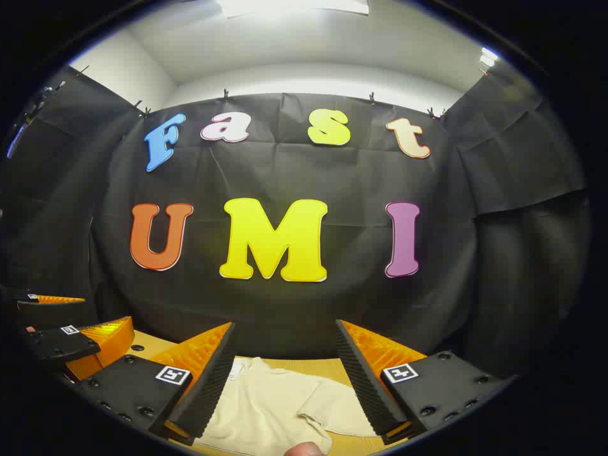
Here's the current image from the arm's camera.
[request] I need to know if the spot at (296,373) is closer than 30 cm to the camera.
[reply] no
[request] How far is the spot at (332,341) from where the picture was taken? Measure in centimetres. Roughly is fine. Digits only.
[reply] 63
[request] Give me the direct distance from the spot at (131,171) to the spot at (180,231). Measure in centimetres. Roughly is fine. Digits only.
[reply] 51
